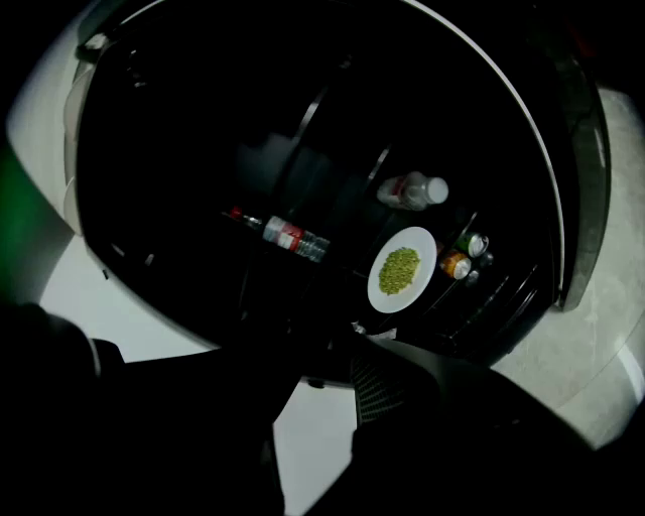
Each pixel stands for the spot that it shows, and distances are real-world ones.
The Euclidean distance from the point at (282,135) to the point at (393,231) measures 35.6 centimetres.
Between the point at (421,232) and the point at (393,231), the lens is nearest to the point at (421,232).
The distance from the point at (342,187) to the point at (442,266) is 29.9 centimetres.
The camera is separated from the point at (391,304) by 21.4 centimetres.
